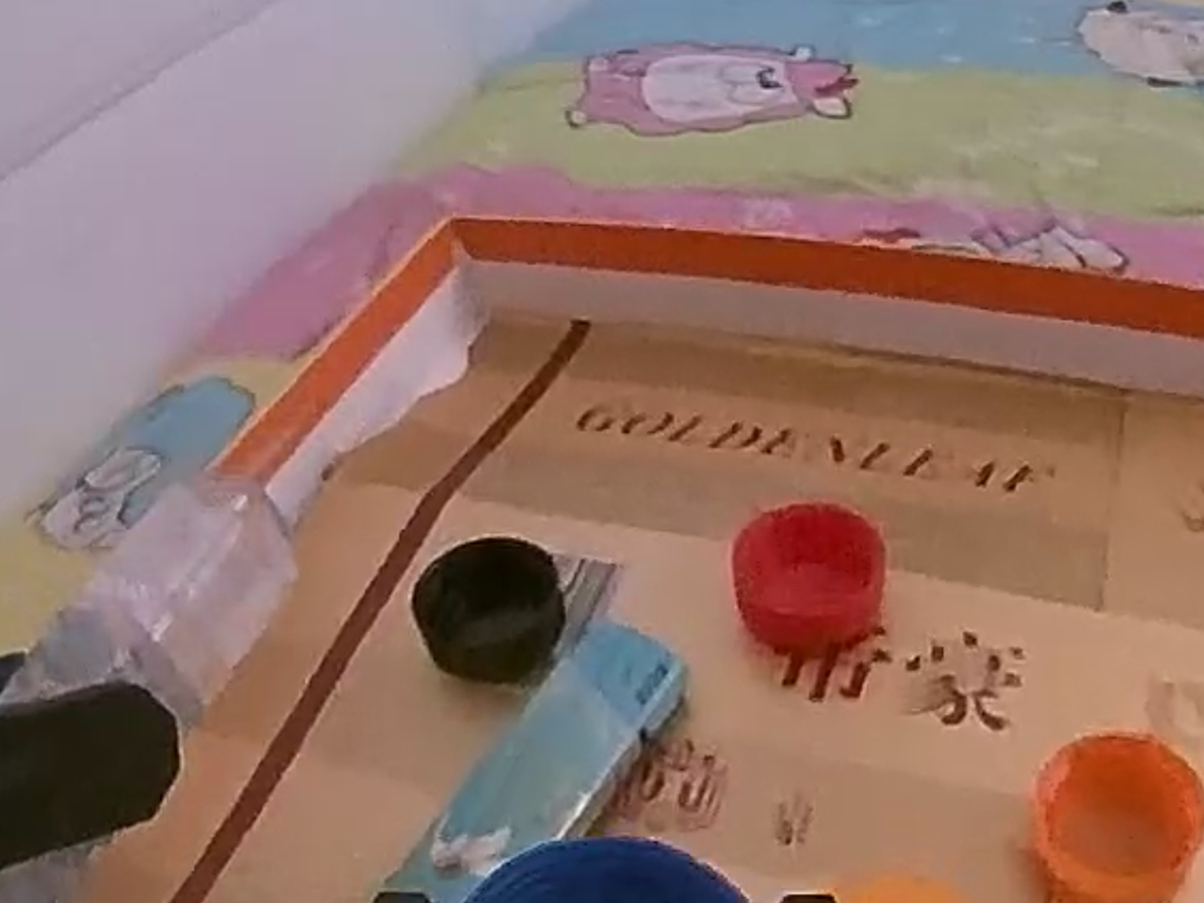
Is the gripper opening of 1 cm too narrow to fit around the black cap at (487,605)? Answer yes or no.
yes
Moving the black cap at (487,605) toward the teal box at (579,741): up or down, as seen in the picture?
down
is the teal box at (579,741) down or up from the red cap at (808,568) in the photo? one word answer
down
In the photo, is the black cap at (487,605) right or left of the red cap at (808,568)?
left
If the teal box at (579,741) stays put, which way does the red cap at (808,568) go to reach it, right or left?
left
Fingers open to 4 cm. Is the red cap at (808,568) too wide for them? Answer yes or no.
no
